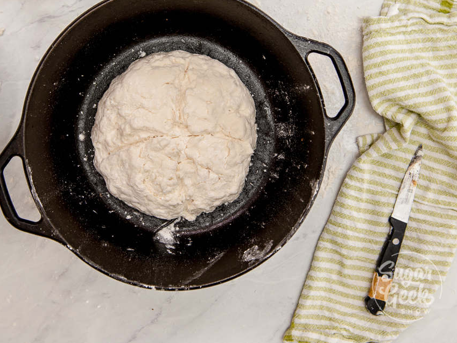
From this vantage point, how far off is the round bread dough at x=175, y=134?
[a] 61 centimetres [b] 110 centimetres
-> a
Quick one: depth of the paring knife at x=393, y=237?
[a] 461 centimetres [b] 240 centimetres [c] 125 centimetres [d] 65 centimetres
-> d
please estimate depth for the skillet handle at x=343, y=78
[a] 59 centimetres [b] 228 centimetres [c] 30 centimetres [d] 116 centimetres
-> a
depth from camera for the point at x=70, y=107
[a] 100 centimetres [b] 243 centimetres [c] 64 centimetres [d] 156 centimetres
-> c
Find the depth of the cast iron skillet at x=76, y=111.
[a] 65 centimetres [b] 38 centimetres
-> a
